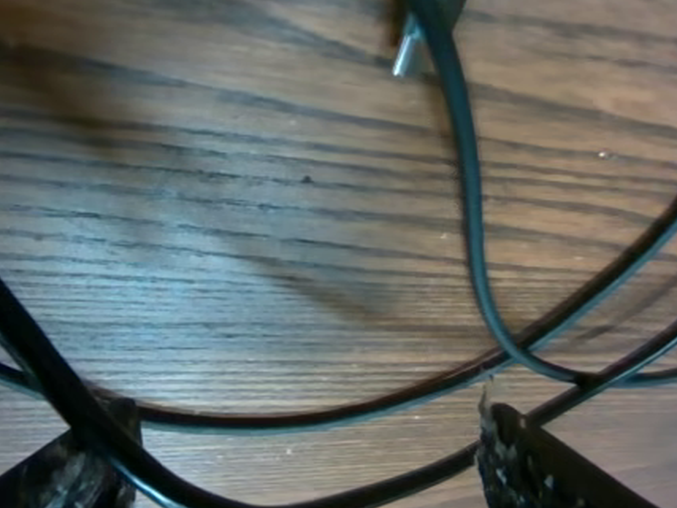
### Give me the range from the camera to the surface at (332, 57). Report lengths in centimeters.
8.7 cm

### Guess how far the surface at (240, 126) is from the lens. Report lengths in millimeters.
92 mm

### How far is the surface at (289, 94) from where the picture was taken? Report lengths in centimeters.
9.0 cm

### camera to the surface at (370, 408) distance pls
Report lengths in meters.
0.161 m

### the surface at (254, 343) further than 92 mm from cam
yes

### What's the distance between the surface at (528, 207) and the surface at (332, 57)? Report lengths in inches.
2.4 in

